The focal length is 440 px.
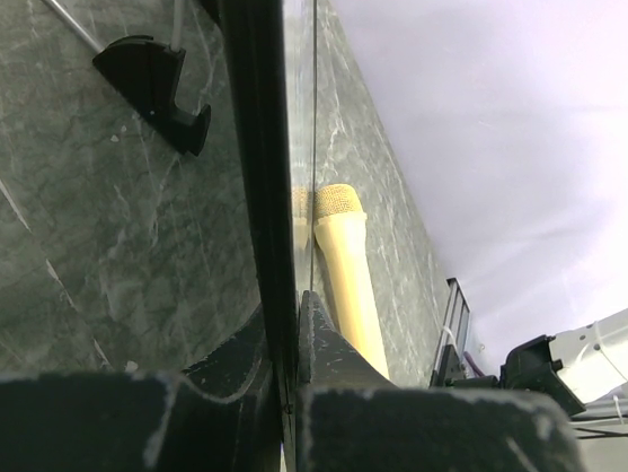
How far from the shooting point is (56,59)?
0.730 feet

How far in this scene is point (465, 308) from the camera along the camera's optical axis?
797mm

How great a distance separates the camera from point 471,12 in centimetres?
65.0

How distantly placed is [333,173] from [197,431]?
0.446m

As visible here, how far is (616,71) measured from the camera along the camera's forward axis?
0.617m

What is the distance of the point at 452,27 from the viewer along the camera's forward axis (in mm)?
664

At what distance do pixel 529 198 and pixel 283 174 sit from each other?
73.8 cm

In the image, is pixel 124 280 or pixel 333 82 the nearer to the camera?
pixel 124 280

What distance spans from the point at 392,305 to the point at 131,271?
351mm

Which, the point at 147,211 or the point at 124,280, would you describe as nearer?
the point at 124,280

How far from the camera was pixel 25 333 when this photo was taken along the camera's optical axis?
0.171 metres

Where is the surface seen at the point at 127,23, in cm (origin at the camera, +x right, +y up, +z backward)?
(-11.5, 13.2, -27.5)

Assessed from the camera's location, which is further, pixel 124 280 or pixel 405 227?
pixel 405 227

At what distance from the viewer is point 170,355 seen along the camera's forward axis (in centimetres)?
22.7

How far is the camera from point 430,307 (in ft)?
2.077

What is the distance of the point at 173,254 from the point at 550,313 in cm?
72.8

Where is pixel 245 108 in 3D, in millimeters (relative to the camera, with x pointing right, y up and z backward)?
(-9, 17, -58)

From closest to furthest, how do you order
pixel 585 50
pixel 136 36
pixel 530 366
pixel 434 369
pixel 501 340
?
pixel 136 36
pixel 530 366
pixel 434 369
pixel 585 50
pixel 501 340

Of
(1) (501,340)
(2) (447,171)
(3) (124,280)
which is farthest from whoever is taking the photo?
(1) (501,340)

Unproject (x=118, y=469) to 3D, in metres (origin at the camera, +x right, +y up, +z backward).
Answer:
(-0.014, -0.016, -0.030)

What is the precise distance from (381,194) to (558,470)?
578 millimetres

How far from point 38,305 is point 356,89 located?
557 mm

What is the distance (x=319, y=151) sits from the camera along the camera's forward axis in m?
0.467
